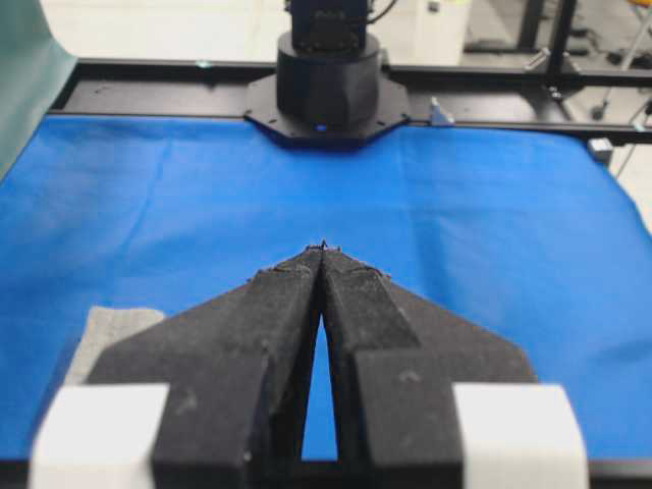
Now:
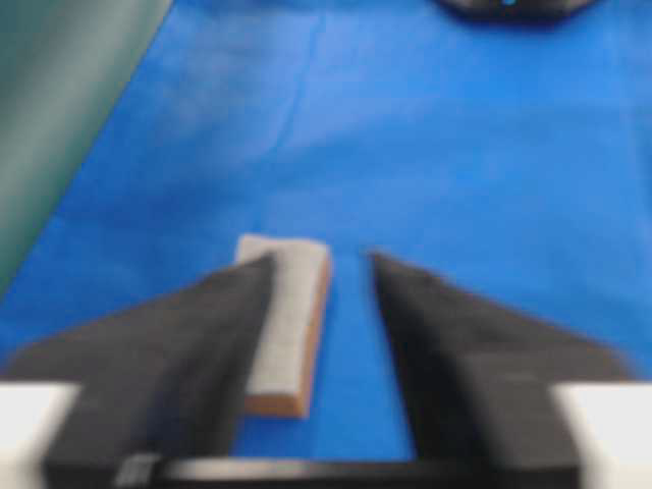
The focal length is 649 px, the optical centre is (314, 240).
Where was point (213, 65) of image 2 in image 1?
[72, 181]
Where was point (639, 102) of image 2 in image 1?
[422, 198]
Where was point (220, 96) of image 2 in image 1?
[78, 205]
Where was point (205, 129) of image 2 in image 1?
[63, 232]
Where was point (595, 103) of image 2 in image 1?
[389, 200]
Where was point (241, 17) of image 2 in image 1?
[99, 143]
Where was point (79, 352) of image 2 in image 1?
on the gripper
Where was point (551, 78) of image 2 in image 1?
[356, 184]
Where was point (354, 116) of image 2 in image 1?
[196, 217]
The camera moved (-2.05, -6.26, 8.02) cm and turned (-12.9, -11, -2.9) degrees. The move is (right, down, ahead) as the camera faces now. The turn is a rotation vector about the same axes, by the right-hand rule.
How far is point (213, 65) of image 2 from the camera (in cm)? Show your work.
Match in image 1: (72, 181)
Lens distortion: small
Corrected for the turn = (72, 181) rotated by (12.9, 11, 2.9) degrees = (205, 25)
Parallax in y = 25 - 65 = -40 px
Pixels from centre = 25 - 240 = -215 px
Depth = (focal length * move down - pixels from centre * move ahead) / parallax = (649 * (-6.26) - (-215) * 8.02) / (-40) = (-4062.74 - (-1724.3)) / (-40) = -2338.44 / (-40) = 58.5 cm
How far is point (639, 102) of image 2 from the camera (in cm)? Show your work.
Match in image 1: (422, 198)
Lens distortion: small
Corrected for the turn = (422, 198) rotated by (12.9, 11, 2.9) degrees = (570, 49)
Parallax in x = 570 - 639 = -69 px
Pixels from centre = 570 - 314 = 256 px
Depth = (focal length * move right - pixels from centre * move ahead) / parallax = (649 * (-2.05) - 256 * 8.02) / (-69) = (-1330.45 - 2053.12) / (-69) = -3383.57 / (-69) = 49.0 cm
